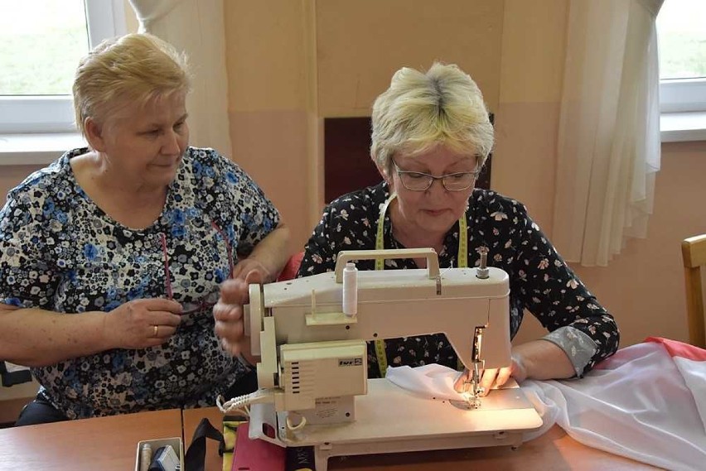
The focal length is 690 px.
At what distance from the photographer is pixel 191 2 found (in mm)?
2074

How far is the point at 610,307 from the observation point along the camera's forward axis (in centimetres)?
272

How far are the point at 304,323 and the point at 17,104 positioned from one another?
6.24 feet

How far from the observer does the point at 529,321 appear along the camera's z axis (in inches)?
104

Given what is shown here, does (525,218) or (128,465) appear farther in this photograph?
(525,218)

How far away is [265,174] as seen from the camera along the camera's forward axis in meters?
2.37

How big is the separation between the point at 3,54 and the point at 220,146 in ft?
3.09

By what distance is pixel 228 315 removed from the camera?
125 cm

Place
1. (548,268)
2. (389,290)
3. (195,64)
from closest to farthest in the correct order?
(389,290) → (548,268) → (195,64)

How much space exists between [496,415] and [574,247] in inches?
58.7

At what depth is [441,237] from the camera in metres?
1.52

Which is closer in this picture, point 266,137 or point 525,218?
point 525,218

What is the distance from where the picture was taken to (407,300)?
1.14 meters

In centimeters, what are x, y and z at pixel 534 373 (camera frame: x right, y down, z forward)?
(35, 27, 132)

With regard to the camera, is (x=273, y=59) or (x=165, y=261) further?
(x=273, y=59)

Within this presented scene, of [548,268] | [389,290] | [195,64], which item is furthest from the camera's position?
[195,64]

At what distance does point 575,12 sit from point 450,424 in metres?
1.69

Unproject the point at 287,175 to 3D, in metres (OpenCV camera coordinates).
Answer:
(-0.23, -0.21, 2.38)

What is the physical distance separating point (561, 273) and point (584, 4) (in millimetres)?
1214

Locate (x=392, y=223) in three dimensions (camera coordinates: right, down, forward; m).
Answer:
(0.09, -0.03, 1.53)

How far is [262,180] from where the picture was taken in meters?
2.37

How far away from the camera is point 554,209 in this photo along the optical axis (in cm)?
253

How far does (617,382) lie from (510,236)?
0.38 meters
